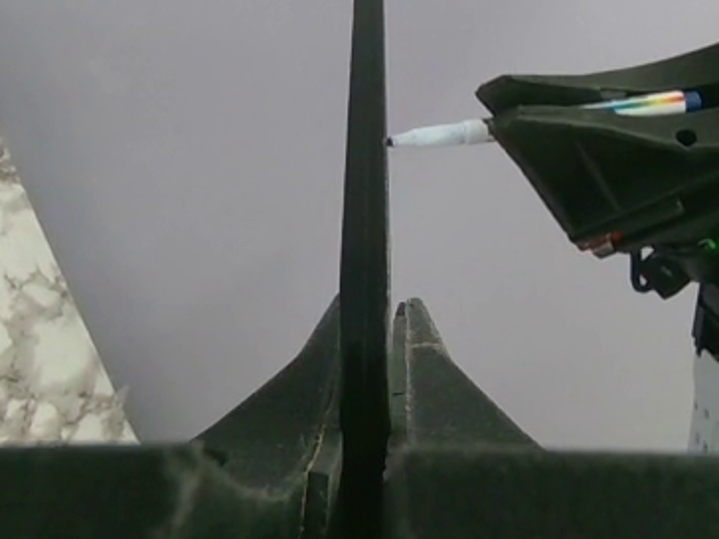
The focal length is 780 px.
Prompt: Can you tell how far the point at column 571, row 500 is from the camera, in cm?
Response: 3.3 cm.

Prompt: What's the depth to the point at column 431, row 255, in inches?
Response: 29.4 in.

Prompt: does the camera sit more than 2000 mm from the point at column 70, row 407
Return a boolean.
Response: False

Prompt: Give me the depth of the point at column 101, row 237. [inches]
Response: 29.5 in.

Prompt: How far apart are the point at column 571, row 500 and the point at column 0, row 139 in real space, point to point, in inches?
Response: 30.9 in.

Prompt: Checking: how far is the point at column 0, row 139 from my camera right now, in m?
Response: 0.729 m.

